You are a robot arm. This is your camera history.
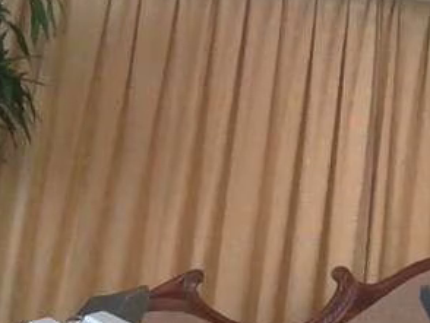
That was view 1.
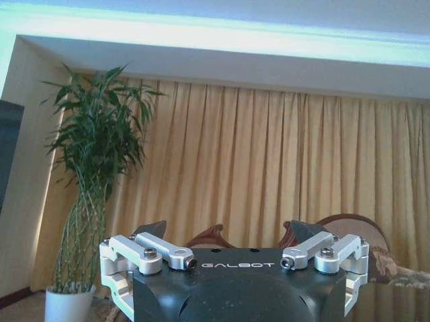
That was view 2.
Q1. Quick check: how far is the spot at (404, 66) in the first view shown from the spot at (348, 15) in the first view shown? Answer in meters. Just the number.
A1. 0.38

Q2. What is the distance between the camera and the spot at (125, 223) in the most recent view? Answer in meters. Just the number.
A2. 2.64

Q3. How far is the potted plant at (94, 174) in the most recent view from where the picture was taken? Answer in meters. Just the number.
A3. 2.03

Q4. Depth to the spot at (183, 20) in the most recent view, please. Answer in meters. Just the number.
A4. 2.11

